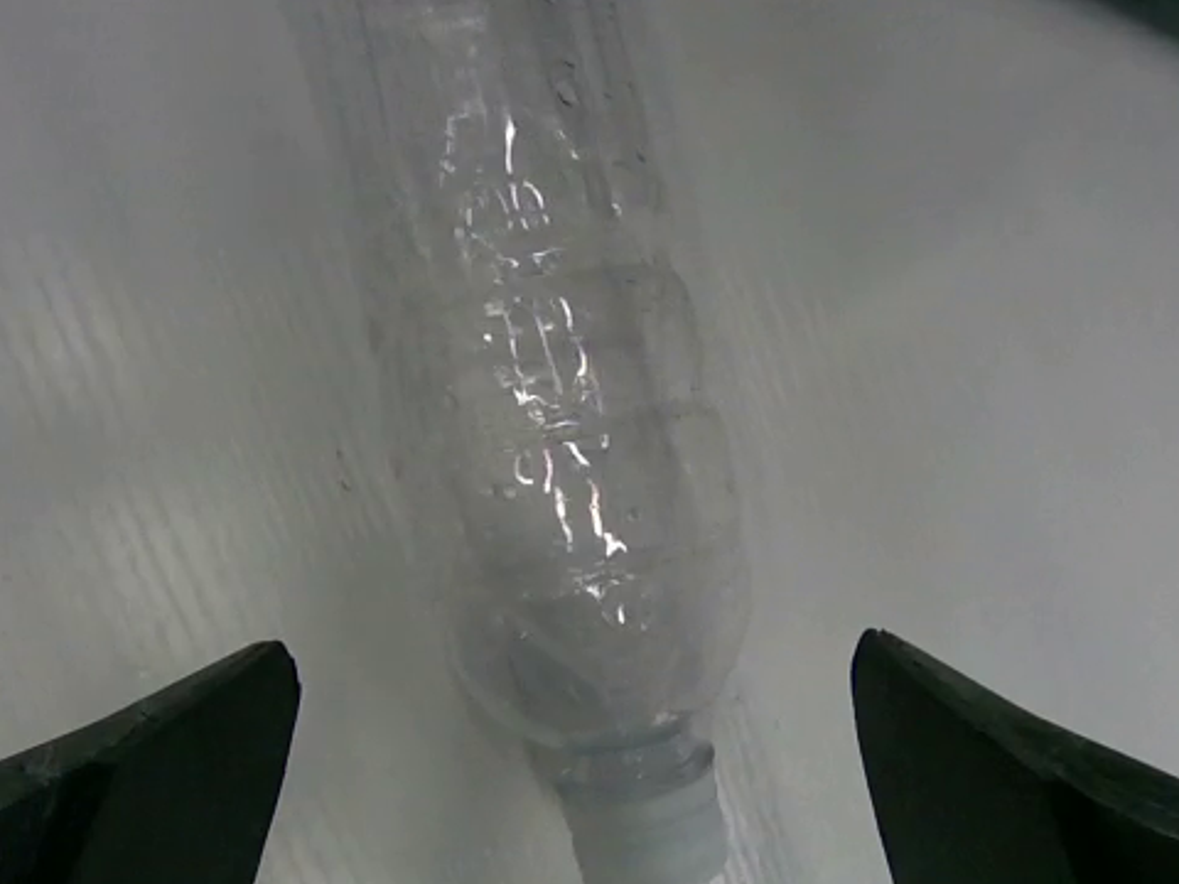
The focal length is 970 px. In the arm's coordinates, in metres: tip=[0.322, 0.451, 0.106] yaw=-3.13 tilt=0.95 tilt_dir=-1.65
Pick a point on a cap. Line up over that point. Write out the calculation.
Cap: at (647, 848)
Spot straight below the gripper: (552, 643)
Gap right in the picture: about 0.024 m
Gap up in the picture: about -0.049 m
Picture right, in the arm's axes = (cos(yaw), sin(yaw)) = (cos(-3.13), sin(-3.13)) = (-1.000, -0.012)
Picture up, in the arm's axes = (-sin(yaw), cos(yaw)) = (0.012, -1.000)
Move = gap right * picture right + gap up * picture up = 0.024 * (-1.000, -0.012) + (-0.049) * (0.012, -1.000) = (-0.025, 0.049) m
Goal = tip + move = (0.322, 0.451) + (-0.025, 0.049) = (0.297, 0.500) m
Distance to move = sqrt((-0.025)^2 + 0.049^2) = 0.055 m
Lined up already (within 0.02 m)? 0.055 >= 0.02, so no
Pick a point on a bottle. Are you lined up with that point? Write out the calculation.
Bottle: at (571, 497)
Spot straight below the gripper: (552, 643)
Gap right in the picture: about 0.002 m
Gap up in the picture: about 0.028 m
Picture right, in the arm's axes = (cos(yaw), sin(yaw)) = (cos(-3.13), sin(-3.13)) = (-1.000, -0.012)
Picture up, in the arm's axes = (-sin(yaw), cos(yaw)) = (0.012, -1.000)
Move = gap right * picture right + gap up * picture up = 0.002 * (-1.000, -0.012) + 0.028 * (0.012, -1.000) = (-0.002, -0.028) m
Goal = tip + move = (0.322, 0.451) + (-0.002, -0.028) = (0.320, 0.423) m
Distance to move = sqrt((-0.002)^2 + (-0.028)^2) = 0.028 m
Lined up (within 0.02 m)? 0.028 >= 0.02, so no
